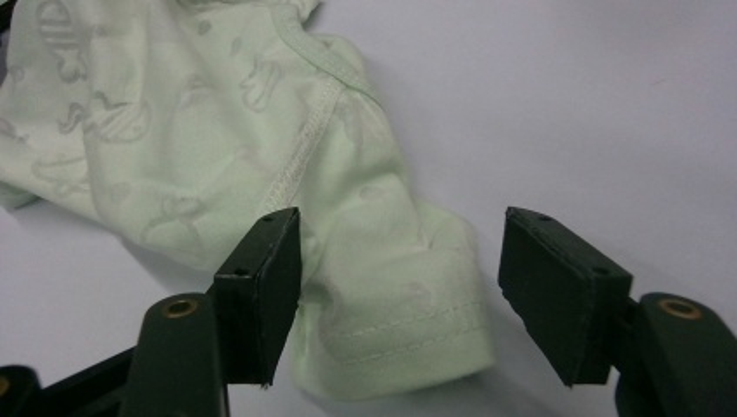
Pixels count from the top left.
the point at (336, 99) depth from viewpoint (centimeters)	11.8
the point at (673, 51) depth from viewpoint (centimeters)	15.8
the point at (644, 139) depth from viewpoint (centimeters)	13.8
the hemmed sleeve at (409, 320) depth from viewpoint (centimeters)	8.6
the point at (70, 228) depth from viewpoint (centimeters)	16.2
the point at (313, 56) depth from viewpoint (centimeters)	13.1
